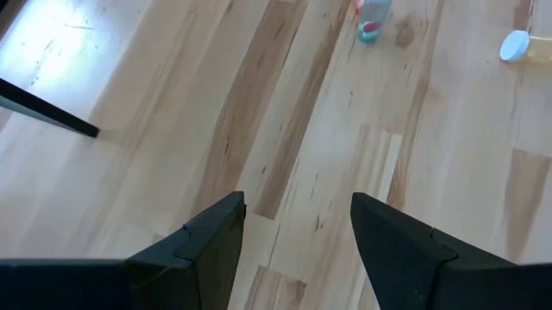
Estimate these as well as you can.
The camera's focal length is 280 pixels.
Looking through the camera, the yellow bottle is about 25 cm away.
Going by the hand-eye camera, the hand must shift toward the yellow bottle up.
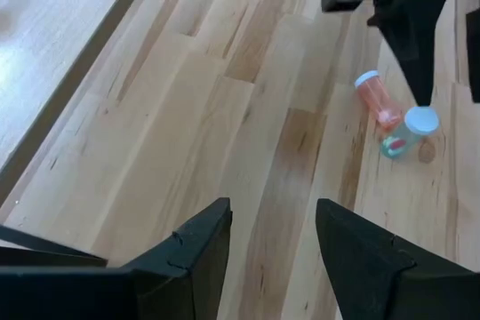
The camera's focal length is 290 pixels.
Looking through the camera, the white cap at (421, 116) is about 24 cm away.
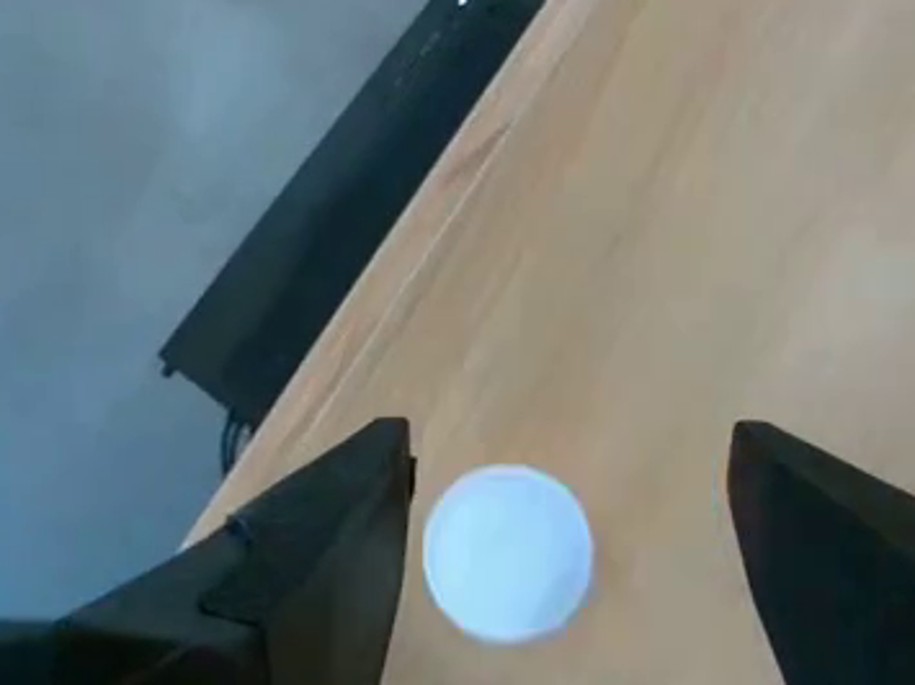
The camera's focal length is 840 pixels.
Looking through the camera, the white cap is about 13 cm away.
